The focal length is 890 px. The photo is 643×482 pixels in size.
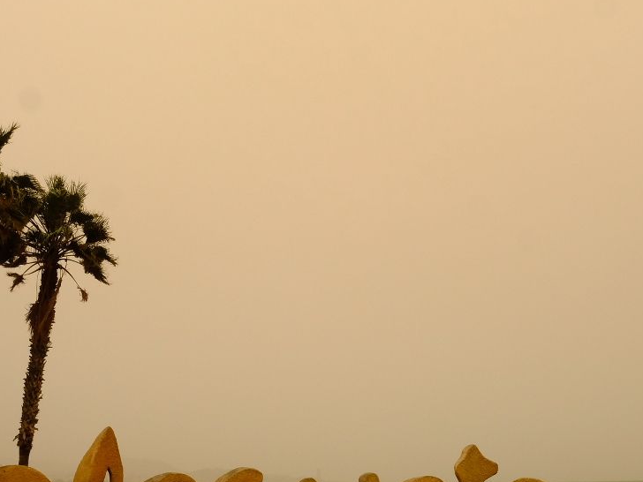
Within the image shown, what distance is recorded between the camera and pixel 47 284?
24.6 m

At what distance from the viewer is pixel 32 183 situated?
2440cm

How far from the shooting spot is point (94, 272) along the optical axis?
2566 cm

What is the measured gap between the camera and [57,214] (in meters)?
24.9

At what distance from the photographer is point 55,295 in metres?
24.6

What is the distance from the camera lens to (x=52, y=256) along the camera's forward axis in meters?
24.7

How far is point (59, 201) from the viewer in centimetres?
2501

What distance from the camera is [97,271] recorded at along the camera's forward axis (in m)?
25.7
